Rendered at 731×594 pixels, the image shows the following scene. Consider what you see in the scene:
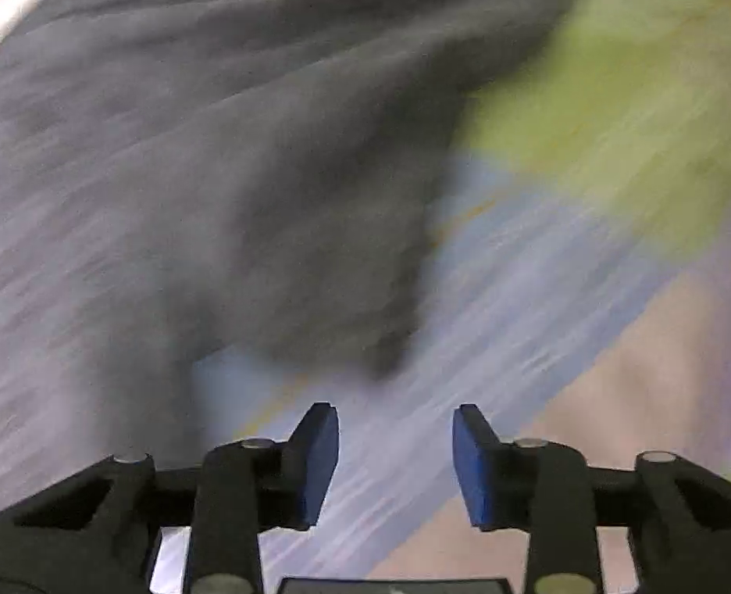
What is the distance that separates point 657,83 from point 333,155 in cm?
15.4

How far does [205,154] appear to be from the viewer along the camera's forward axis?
0.870 ft

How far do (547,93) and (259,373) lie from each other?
0.174 meters

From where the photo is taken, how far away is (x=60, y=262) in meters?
0.261

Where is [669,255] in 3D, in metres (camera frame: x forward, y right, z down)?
(0.207, 0.119, -0.016)

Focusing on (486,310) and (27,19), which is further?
(27,19)

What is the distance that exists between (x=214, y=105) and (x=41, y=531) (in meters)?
0.247

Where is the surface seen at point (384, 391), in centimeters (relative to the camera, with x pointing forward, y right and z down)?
(20.8, 0.7, 3.4)

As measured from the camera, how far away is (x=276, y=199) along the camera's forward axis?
0.247 metres

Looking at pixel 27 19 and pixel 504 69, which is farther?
pixel 27 19

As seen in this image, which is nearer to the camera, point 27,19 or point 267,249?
point 267,249

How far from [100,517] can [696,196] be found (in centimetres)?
23.5

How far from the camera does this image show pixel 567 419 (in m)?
0.194

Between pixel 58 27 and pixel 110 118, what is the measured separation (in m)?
0.118

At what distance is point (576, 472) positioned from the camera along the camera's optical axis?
90 millimetres

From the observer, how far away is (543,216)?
0.222 meters

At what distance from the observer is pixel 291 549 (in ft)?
0.625

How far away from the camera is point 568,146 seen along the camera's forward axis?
0.232 metres

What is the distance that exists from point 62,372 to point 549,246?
21.7cm

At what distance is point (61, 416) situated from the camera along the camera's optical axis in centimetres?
23.2

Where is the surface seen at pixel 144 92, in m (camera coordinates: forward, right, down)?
(0.290, -0.121, -0.111)
